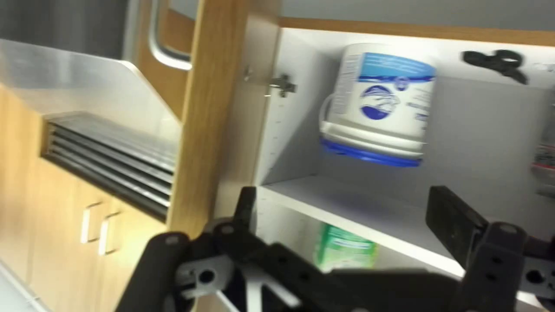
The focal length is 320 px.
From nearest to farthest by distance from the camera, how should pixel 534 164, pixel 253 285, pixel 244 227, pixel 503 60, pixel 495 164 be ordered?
1. pixel 253 285
2. pixel 244 227
3. pixel 503 60
4. pixel 534 164
5. pixel 495 164

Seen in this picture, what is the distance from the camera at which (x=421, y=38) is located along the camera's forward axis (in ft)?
1.42

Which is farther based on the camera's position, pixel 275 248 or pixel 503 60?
pixel 503 60

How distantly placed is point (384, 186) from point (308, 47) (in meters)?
0.37

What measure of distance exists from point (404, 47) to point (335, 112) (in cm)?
15.0

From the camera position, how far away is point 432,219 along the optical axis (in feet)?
0.51

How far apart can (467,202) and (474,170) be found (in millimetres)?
67

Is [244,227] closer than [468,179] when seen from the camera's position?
Yes

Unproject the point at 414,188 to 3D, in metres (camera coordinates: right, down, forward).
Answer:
(0.307, 0.072, 0.720)

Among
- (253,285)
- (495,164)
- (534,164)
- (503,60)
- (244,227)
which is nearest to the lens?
(253,285)

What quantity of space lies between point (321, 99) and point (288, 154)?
0.16 meters

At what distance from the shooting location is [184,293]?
0.363 ft

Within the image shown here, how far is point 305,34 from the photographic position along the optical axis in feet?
1.83

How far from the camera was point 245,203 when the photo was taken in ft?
0.45

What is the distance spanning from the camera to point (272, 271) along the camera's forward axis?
88 millimetres

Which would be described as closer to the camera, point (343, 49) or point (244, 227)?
point (244, 227)

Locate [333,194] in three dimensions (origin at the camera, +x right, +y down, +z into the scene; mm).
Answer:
(117, 82, 684)

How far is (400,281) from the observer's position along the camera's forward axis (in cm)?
9.2

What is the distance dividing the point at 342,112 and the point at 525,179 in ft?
1.25

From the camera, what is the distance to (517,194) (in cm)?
61.6

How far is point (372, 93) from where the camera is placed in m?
0.53

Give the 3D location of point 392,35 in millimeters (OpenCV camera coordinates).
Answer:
(161, -172, 451)

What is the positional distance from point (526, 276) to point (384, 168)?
2.174ft
